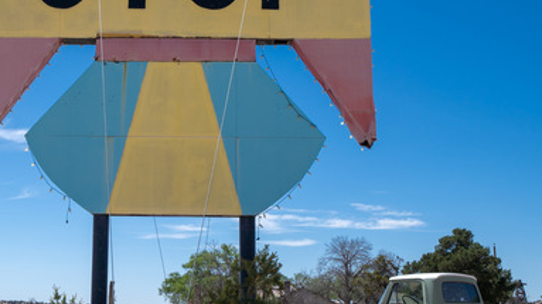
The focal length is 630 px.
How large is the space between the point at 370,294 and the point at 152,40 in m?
39.4

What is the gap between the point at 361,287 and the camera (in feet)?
155

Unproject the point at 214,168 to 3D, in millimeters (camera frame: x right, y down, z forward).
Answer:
(-618, 179, 6813)

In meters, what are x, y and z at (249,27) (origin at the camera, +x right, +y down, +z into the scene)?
(-0.25, -1.43, 7.24)

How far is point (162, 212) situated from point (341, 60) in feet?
8.68

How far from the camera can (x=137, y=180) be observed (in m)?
6.74

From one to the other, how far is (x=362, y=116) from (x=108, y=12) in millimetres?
3107

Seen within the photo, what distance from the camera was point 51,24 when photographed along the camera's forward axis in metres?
6.95

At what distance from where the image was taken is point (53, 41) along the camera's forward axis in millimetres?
6929

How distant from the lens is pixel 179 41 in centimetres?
715

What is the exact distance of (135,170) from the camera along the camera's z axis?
266 inches

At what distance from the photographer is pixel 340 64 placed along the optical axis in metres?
7.30

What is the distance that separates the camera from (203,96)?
23.1 ft

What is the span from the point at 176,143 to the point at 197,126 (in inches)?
11.9

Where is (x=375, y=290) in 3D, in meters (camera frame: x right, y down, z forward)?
(6.63, 9.00, 42.87)

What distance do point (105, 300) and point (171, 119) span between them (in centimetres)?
208

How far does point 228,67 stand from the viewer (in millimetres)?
7142

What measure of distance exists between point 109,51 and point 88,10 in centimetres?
54
